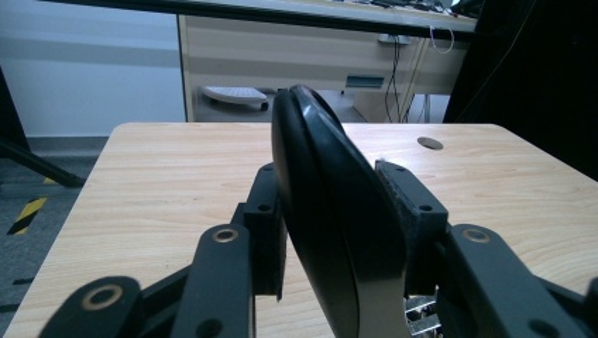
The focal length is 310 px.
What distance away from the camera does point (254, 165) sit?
445 mm

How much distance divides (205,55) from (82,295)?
1.498 meters

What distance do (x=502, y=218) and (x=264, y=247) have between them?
443 mm

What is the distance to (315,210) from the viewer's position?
0.230 ft

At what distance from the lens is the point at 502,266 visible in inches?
2.39

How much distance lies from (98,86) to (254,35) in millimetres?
707

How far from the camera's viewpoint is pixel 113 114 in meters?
1.366

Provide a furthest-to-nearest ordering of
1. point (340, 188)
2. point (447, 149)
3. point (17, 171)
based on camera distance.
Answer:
1. point (17, 171)
2. point (447, 149)
3. point (340, 188)

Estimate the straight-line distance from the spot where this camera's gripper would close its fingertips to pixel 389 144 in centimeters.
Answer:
47.5

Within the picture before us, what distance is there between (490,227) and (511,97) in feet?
4.293

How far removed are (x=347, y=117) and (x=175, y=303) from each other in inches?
84.08

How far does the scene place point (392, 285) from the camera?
7.2cm

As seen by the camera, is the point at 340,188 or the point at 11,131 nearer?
the point at 340,188

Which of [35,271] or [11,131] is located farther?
[11,131]

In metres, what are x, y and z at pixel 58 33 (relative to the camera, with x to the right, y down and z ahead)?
(-0.907, -0.510, 1.143)

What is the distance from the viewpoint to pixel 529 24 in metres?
1.217

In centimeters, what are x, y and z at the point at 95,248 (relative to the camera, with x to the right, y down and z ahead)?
(-19.8, 7.8, 29.4)

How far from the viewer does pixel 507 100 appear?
1411mm

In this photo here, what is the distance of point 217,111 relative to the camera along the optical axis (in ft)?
6.441

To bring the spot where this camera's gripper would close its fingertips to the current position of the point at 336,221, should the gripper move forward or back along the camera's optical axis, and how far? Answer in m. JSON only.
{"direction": "back", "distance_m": 0.045}

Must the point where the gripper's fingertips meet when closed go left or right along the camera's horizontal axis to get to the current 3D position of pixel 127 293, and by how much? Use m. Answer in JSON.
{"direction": "left", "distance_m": 0.041}

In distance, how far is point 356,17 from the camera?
3.977 ft

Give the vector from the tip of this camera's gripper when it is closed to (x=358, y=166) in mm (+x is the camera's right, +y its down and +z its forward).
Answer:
(4, -8, -45)

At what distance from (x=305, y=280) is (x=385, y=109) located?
5.404ft

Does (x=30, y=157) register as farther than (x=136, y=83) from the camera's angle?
No

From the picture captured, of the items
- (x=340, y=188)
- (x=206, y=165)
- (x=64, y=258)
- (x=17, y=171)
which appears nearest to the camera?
(x=340, y=188)

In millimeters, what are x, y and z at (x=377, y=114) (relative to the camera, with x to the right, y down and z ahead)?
(490, -340, 1935)
